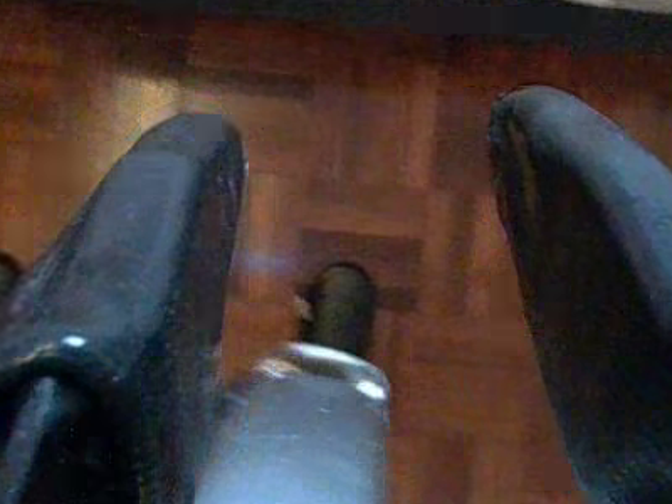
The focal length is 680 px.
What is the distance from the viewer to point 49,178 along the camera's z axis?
0.688 m

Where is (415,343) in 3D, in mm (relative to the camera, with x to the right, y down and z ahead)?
(82, 95, 705)

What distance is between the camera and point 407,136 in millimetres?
690

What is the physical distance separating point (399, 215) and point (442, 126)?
10.3cm

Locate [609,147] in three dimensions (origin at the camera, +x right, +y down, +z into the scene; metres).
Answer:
(0.030, -0.012, 0.073)

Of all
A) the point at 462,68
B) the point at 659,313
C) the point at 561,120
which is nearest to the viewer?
the point at 659,313

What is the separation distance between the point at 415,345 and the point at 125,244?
657mm

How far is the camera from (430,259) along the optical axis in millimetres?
698

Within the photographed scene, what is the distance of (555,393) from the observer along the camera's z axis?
81 mm

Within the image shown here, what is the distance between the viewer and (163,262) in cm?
6.3

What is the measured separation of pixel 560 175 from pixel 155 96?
660 mm

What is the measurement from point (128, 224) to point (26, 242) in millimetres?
693

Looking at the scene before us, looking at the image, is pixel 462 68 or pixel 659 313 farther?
pixel 462 68

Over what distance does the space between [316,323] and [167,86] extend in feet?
0.936

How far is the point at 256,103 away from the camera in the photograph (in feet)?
2.251

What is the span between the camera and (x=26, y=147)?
686mm

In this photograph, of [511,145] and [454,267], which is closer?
[511,145]

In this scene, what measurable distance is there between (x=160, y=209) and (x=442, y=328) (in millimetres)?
653

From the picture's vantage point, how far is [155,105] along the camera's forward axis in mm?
683

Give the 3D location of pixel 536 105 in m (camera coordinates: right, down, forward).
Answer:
(0.026, -0.019, 0.086)

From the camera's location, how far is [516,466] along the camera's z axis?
0.715m

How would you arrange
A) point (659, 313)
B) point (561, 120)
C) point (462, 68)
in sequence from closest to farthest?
point (659, 313), point (561, 120), point (462, 68)
